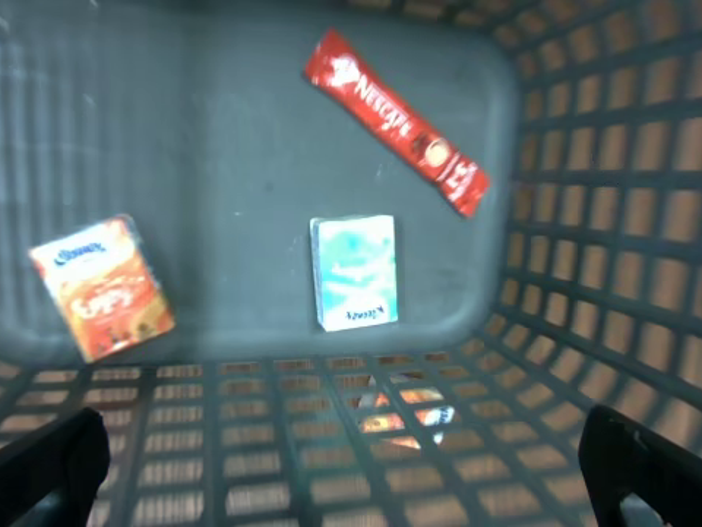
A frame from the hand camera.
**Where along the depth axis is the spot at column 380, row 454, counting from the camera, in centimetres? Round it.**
Looks like 24 centimetres.

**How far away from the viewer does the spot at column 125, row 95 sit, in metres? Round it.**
0.28 metres or so.

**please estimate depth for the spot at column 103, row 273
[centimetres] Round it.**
Depth: 27 centimetres.

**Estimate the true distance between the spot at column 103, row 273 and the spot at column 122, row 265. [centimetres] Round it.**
Estimated: 1 centimetre.

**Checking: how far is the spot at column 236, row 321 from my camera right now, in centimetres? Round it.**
The spot at column 236, row 321 sits about 32 centimetres away.

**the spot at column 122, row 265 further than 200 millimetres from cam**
yes

